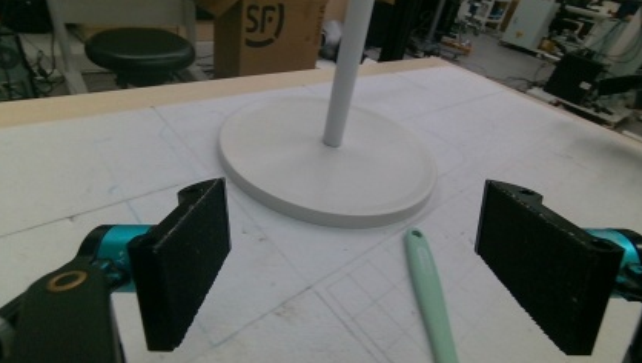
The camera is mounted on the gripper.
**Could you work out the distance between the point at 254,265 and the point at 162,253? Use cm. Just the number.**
14.6

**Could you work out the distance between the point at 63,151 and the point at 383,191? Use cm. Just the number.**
25.7

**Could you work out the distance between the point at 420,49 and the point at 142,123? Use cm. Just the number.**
361.9

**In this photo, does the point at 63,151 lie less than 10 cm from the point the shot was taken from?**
No

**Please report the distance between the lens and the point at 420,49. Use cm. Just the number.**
346.2

